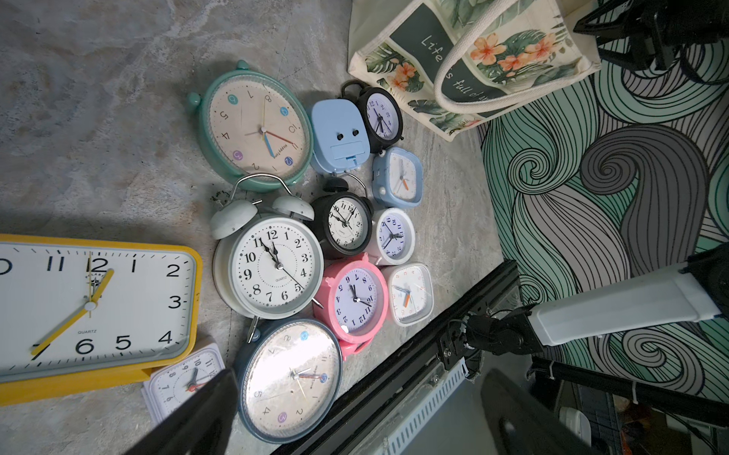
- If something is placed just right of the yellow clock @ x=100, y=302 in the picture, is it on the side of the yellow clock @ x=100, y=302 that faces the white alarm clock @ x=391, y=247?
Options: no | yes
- yes
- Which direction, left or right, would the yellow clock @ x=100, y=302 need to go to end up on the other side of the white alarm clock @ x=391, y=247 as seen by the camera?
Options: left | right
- right
